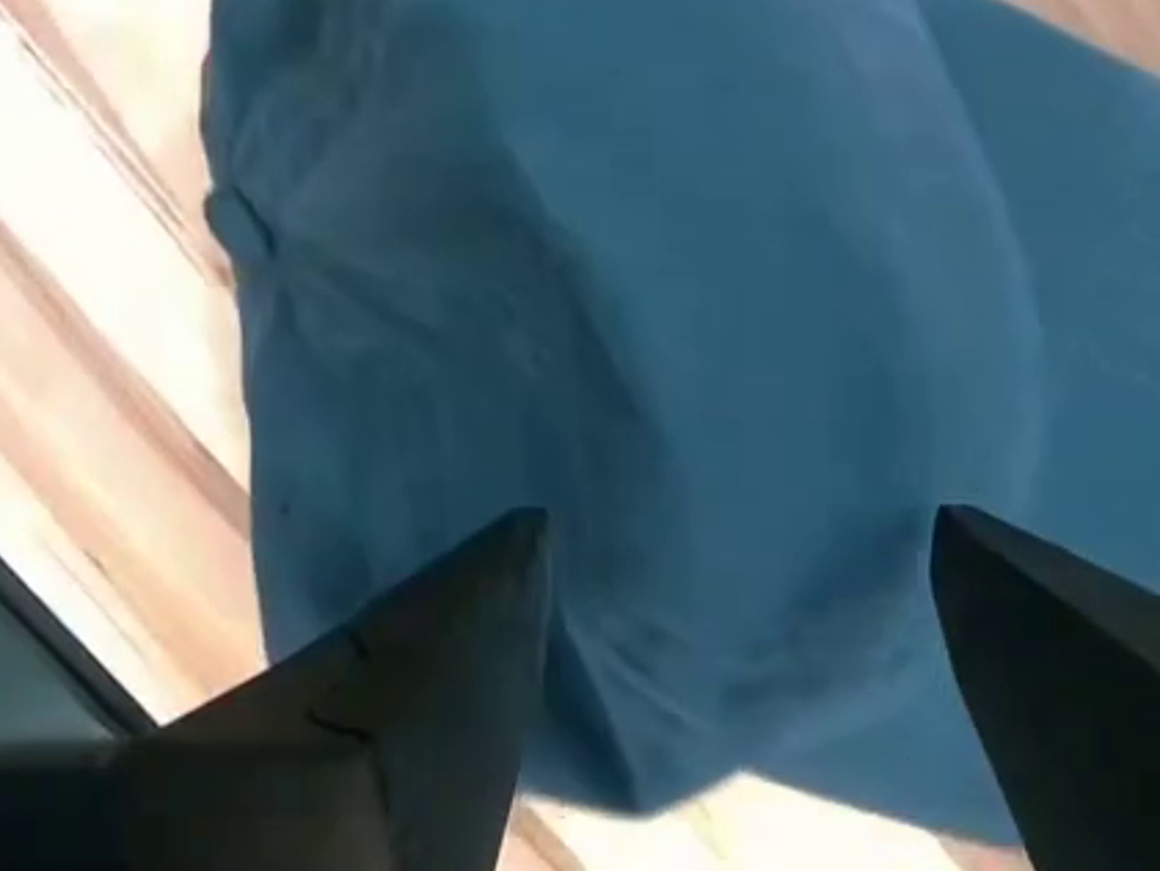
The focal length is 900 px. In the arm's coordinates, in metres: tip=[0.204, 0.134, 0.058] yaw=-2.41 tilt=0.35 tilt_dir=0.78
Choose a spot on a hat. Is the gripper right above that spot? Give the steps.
Hat: pixel (748, 260)
Where the gripper would land: (767, 515)
Error right in the picture ≈ -0.005 m
Error up in the picture ≈ 0.032 m
Picture right, in the arm's axes = (cos(yaw), sin(yaw)) = (cos(-2.41), sin(-2.41)) = (-0.744, -0.668)
Picture up, in the arm's axes = (-sin(yaw), cos(yaw)) = (0.668, -0.744)
Move = error right × picture right + error up × picture up = -0.005 × (-0.744, -0.668) + 0.032 × (0.668, -0.744) = (0.025, -0.020) m
Goal = tip + move = (0.204, 0.134) + (0.025, -0.020) = (0.229, 0.114) m
Distance to move = √(0.025² + (-0.020)²) = 0.032 m
Lined up (within 0.02 m)? 0.032 ≥ 0.02, so no
